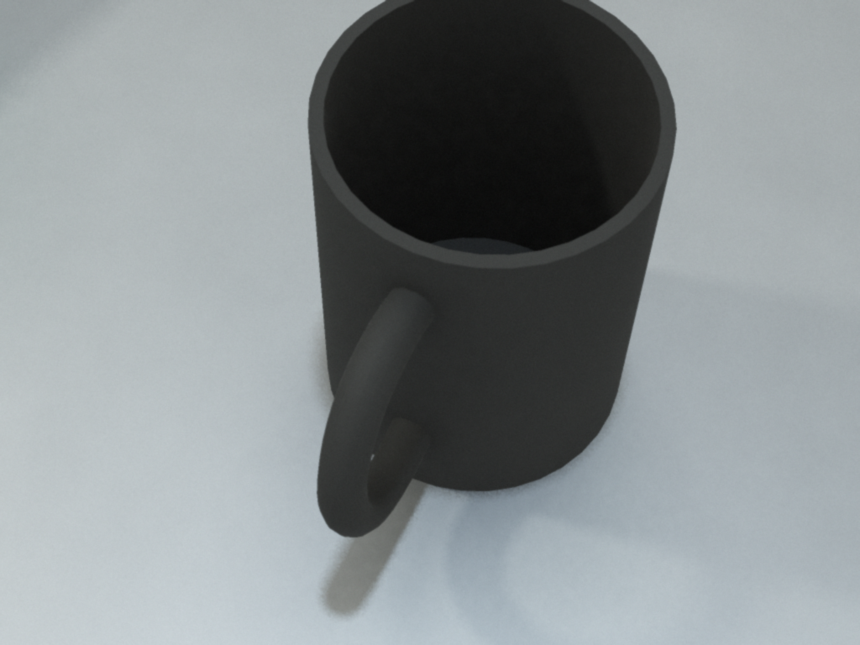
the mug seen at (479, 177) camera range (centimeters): 39
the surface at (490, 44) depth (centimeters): 35
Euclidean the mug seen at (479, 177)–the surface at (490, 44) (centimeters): 5
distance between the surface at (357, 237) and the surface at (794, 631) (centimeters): 14
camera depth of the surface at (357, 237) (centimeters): 31
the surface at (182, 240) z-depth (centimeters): 42
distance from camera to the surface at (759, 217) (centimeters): 42
